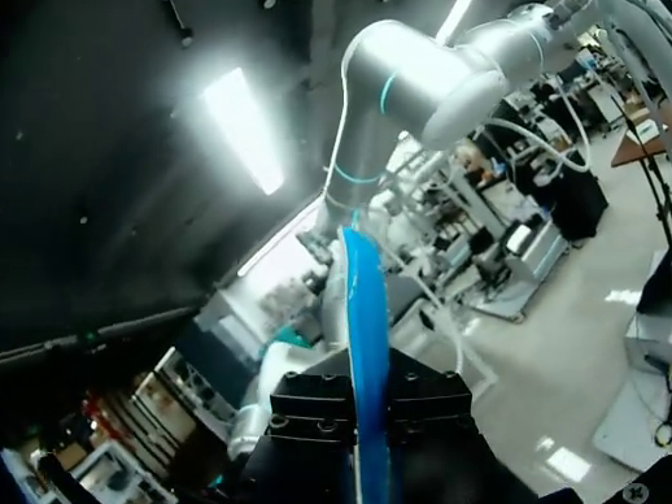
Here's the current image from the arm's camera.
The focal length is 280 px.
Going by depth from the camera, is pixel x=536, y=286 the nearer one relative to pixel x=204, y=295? yes
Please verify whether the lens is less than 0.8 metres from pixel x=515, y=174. no
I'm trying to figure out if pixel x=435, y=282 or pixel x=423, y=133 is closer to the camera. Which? pixel x=423, y=133
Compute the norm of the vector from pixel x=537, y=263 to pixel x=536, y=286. 0.16 metres
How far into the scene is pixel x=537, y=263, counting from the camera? 1.45 metres
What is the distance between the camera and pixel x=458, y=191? 1.88 metres
